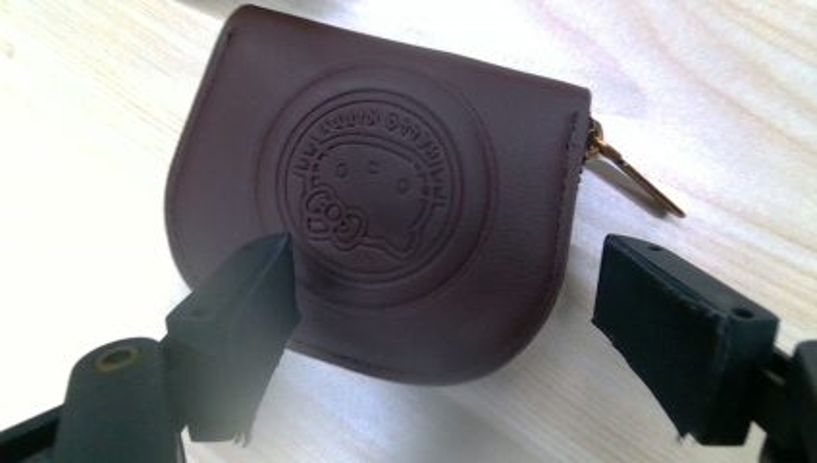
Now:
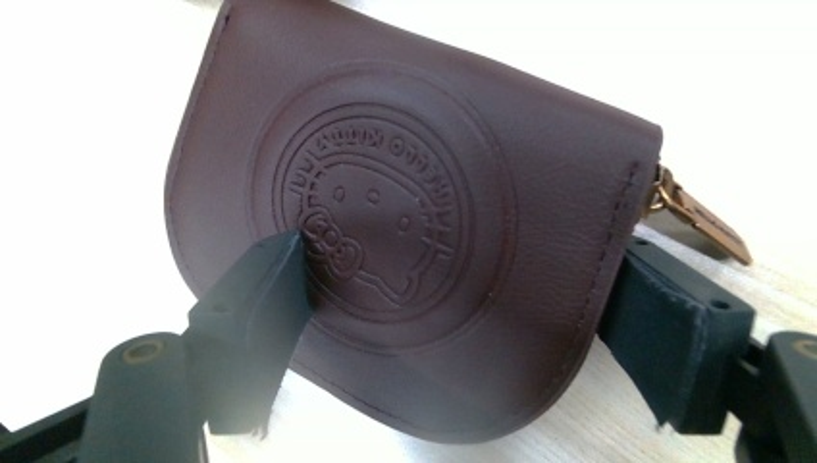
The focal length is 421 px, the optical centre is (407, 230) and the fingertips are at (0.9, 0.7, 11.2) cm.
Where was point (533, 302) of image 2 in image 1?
[515, 237]
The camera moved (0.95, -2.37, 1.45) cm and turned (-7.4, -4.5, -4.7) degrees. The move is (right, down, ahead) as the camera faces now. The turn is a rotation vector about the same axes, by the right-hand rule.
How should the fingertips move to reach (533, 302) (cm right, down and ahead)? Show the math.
Same point in image 1: (515, 237)
Lens distortion: small
Corrected for the turn = (515, 237) rotated by (7.4, 4.5, 4.7) degrees = (553, 192)
Parallax in y = 192 - 302 = -110 px
Pixels from centre = 192 - 230 = -38 px
Depth = (focal length × move down - pixels from centre × move ahead) / parallax = (421 × (-2.37) - (-38) × 1.45) / (-110) = (-997.77 - (-55.1)) / (-110) = -942.67 / (-110) = 8.6 cm
Right of the camera = (x - centre x) × depth / focal length = (533 - 407) × 8.6 / 421 = 2.6 cm
Down from the camera = (y - centre y) × depth / focal length = (302 - 230) × 8.6 / 421 = 1.5 cm
Offset = (right, down, depth) - fingertips = (2.6, 1.5, 8.6) - (0.9, 0.7, 11.2) = (1.7, 0.8, -2.6) cm
Between the fingers? maybe
